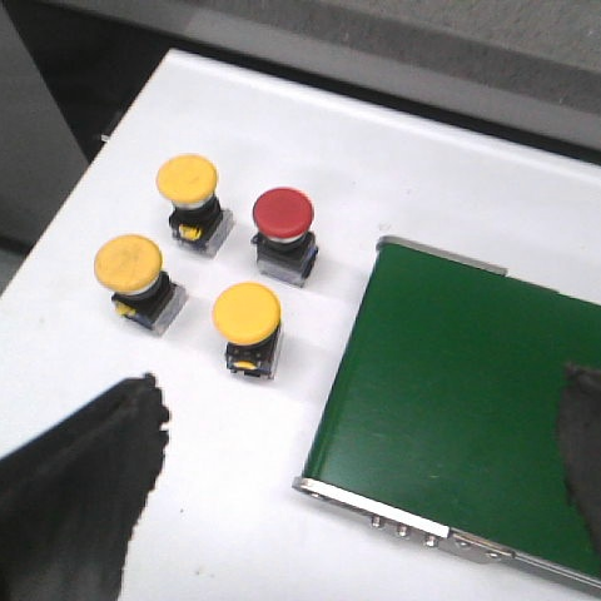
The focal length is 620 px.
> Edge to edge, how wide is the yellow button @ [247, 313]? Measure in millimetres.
around 36 mm
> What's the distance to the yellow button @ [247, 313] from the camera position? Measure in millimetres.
around 346 mm
